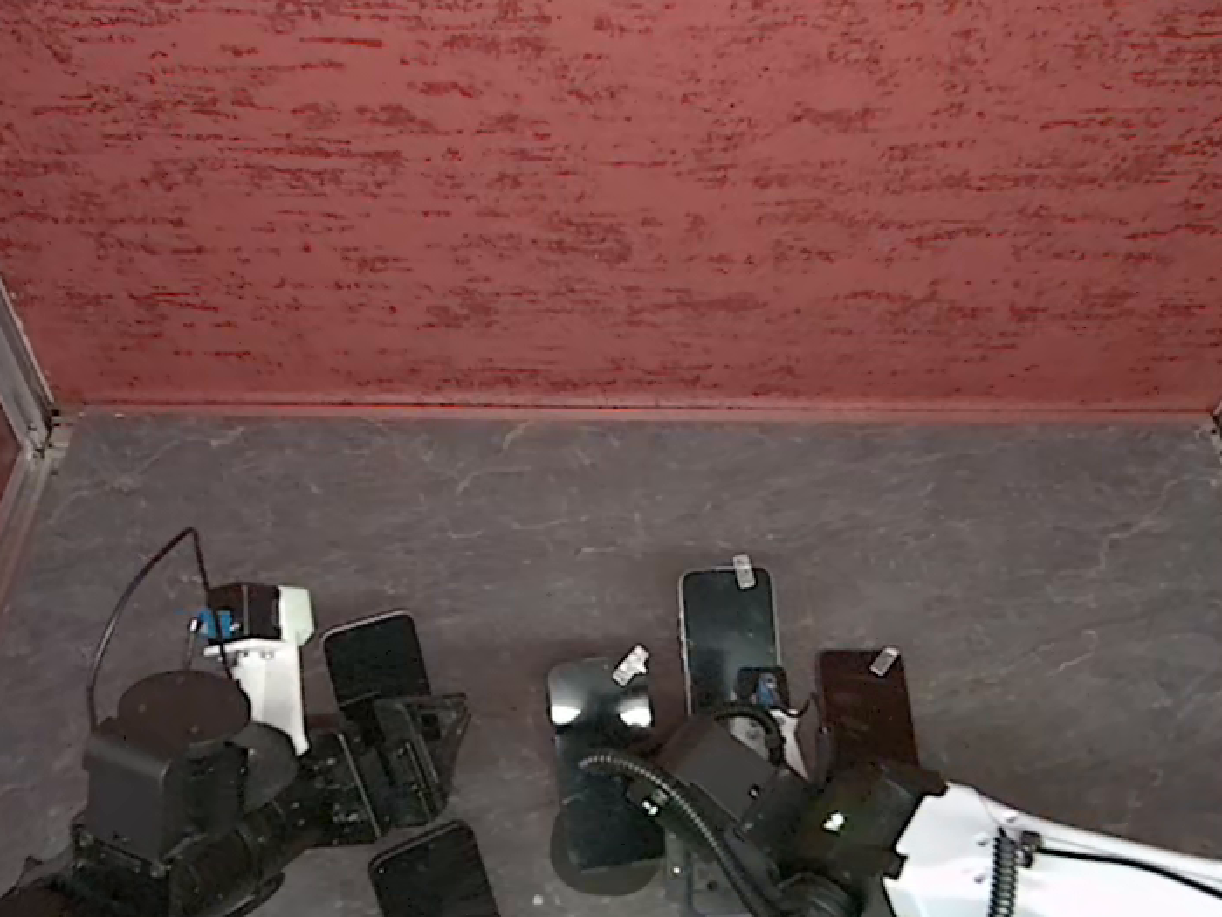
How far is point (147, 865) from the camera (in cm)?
54.5
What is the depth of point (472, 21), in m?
0.946
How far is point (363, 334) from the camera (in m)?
1.190
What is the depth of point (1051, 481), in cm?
119.5
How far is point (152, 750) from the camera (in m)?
0.535
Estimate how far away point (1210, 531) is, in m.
1.155
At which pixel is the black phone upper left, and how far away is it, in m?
(363, 661), 0.912 m
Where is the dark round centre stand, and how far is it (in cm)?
(611, 881), 92.4 cm
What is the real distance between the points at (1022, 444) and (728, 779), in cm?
69.2
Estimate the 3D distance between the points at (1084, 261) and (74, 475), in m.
0.951
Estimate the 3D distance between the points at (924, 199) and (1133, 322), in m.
0.263
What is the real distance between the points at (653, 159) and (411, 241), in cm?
22.5
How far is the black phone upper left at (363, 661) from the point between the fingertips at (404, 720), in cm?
16.8
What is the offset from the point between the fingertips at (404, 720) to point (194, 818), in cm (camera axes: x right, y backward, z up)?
-6.5, 19.4, -1.5
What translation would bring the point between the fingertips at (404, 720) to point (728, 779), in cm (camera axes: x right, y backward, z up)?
18.3, 9.1, -1.8
